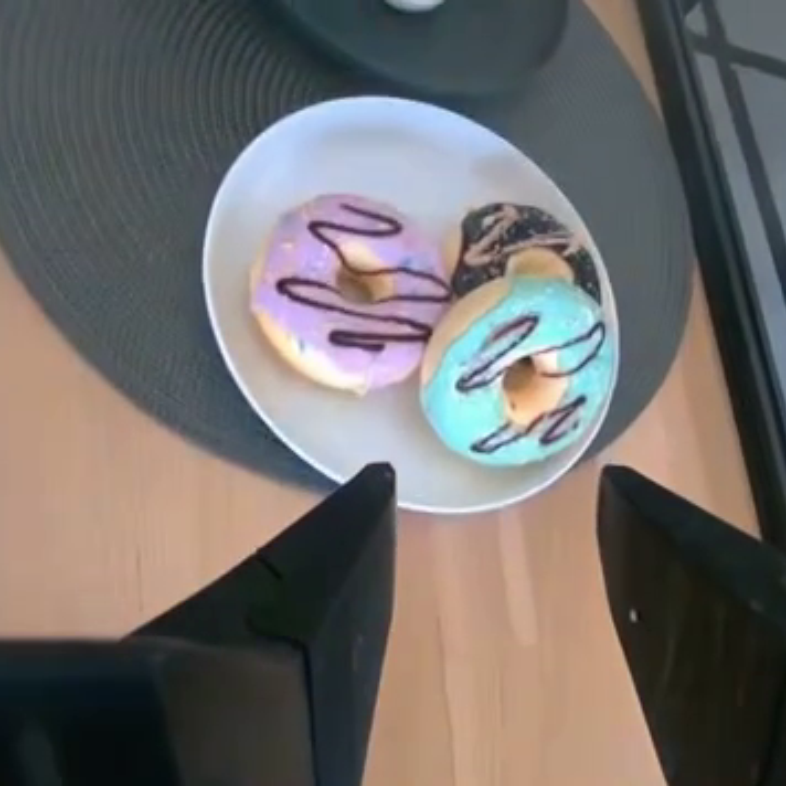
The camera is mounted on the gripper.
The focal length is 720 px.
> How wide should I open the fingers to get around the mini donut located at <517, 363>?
8.3 centimetres
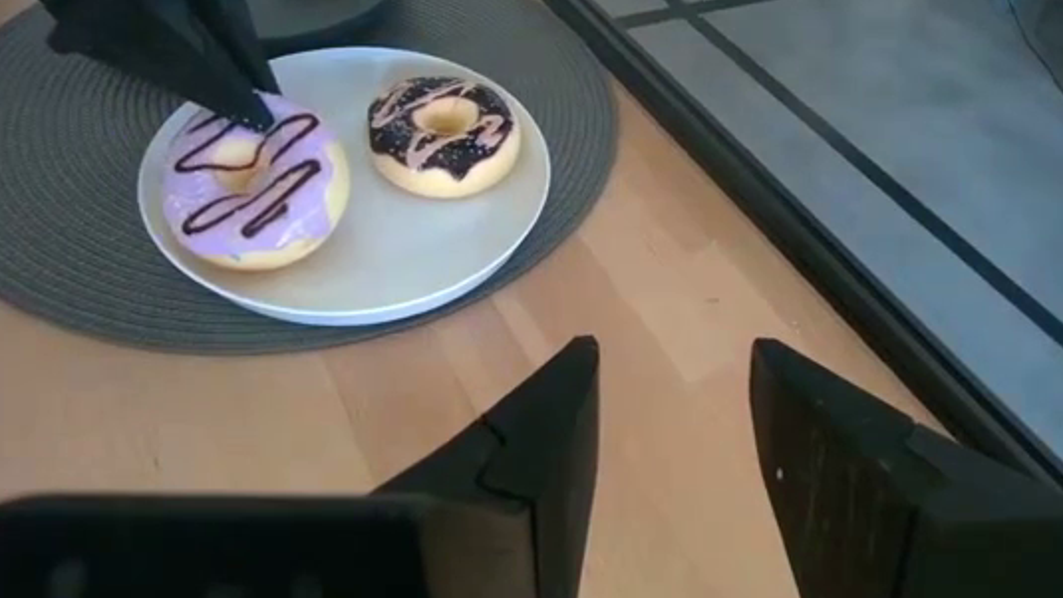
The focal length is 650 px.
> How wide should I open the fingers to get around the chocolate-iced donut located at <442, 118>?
7.6 centimetres
